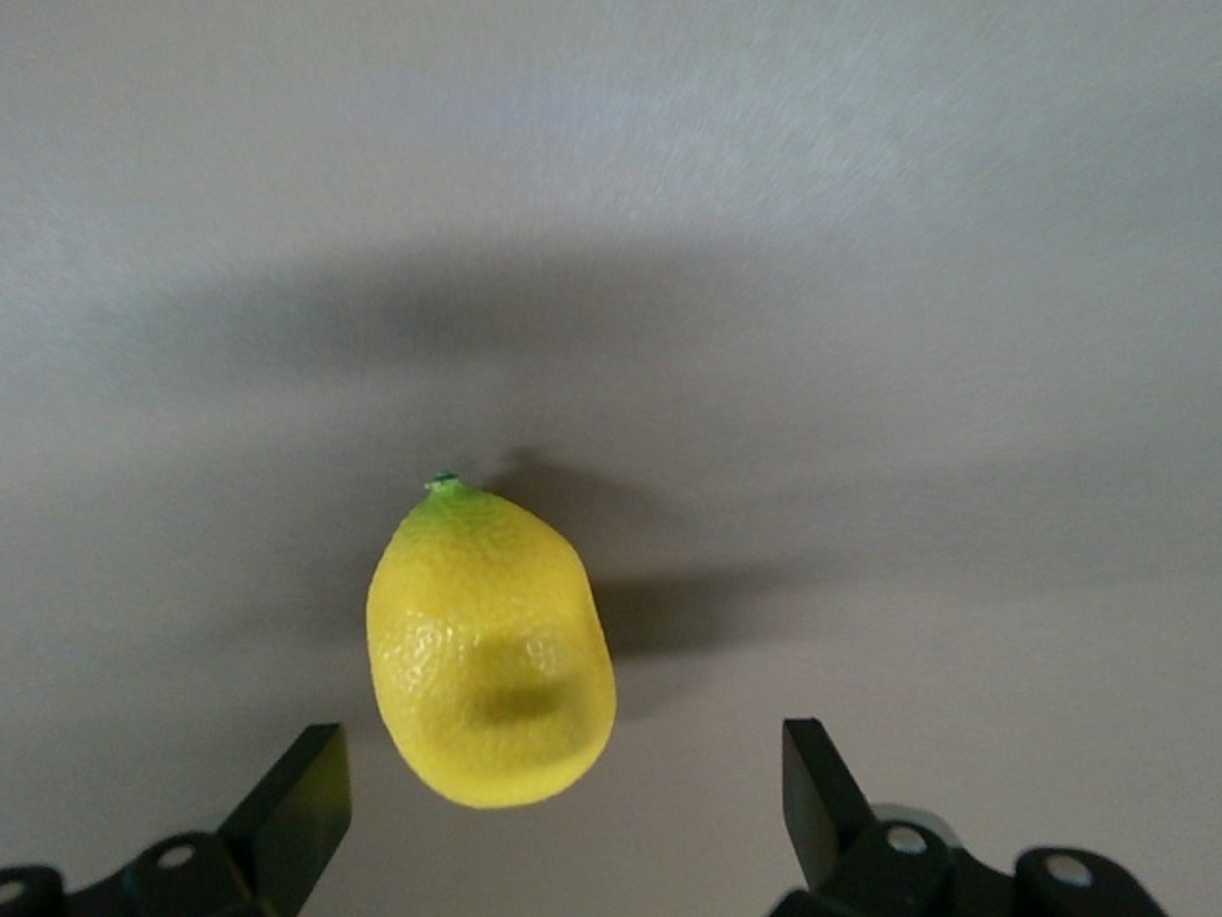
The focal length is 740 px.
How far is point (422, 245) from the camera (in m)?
0.199
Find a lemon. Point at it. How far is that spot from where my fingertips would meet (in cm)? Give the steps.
Where the fingertips would meet: pixel (567, 730), depth ≈ 16.4 cm
Lemon: pixel (493, 682), depth ≈ 17.5 cm
Forward = object depth - fingertip depth = 17.5 - 16.4 = 1.1 cm
Right of the fingertips ≈ -1.8 cm
Down from the fingertips ≈ -0.7 cm
Distance = sqrt(forward^2 + right^2 + down^2) = sqrt(1.1^2 + (-1.8)^2 + (-0.7)^2) = 2.2 cm
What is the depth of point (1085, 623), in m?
0.228
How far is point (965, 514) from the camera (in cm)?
21.8
